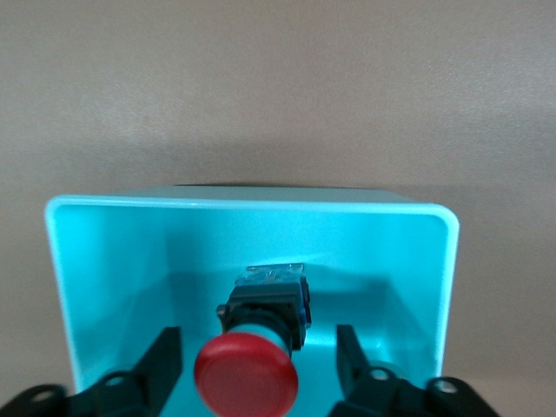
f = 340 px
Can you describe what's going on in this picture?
A bright turquoise bin sits on a plain greyish-beige surface. Inside its outline is a push-button switch with a round red cap and a black body. Two black gripper fingers reach in from the bottom edge, one on each side of the switch.
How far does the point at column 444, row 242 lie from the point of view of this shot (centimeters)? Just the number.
10.7
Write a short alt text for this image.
A red push-button switch between two black gripper fingers, seen against the inside of a turquoise bin.
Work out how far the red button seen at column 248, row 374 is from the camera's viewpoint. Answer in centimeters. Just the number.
11.3
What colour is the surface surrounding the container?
Greyish beige
